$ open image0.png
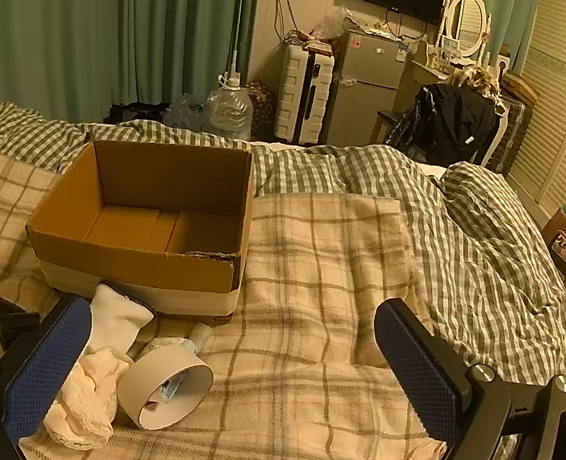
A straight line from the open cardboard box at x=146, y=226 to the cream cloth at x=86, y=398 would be 28 centimetres long.
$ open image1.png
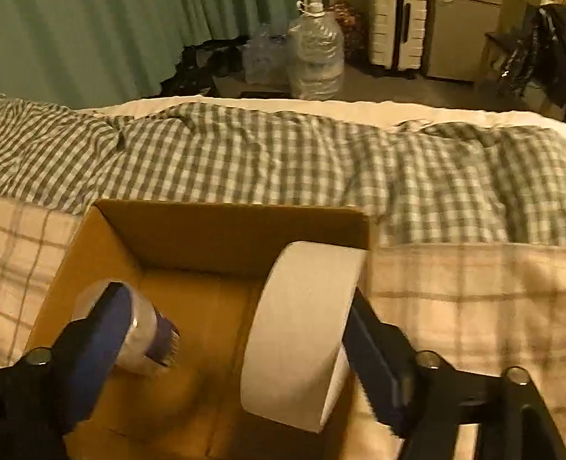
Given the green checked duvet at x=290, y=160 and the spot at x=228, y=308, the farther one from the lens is the green checked duvet at x=290, y=160.
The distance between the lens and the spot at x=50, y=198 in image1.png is 36 centimetres.
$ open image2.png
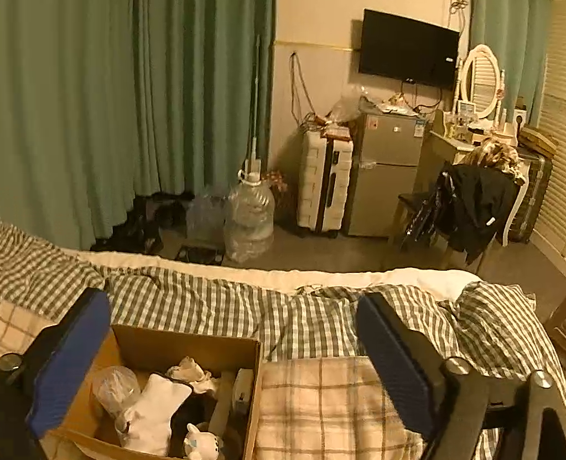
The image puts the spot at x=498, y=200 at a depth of 127 centimetres.
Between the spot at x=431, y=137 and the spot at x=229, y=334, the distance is 215 centimetres.
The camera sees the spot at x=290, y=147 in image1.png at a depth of 38 centimetres.
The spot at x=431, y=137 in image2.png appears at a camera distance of 220 centimetres.
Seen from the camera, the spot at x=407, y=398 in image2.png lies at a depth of 9 centimetres.
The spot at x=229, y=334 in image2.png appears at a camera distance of 57 centimetres.
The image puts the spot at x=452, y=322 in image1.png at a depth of 26 centimetres.
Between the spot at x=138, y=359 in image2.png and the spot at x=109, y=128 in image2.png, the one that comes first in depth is the spot at x=138, y=359 in image2.png.
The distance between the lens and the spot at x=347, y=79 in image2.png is 213 centimetres.
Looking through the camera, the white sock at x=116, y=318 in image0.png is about 28 centimetres away.
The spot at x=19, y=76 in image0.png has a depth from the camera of 94 centimetres.
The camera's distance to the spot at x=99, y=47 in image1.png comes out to 110 centimetres.
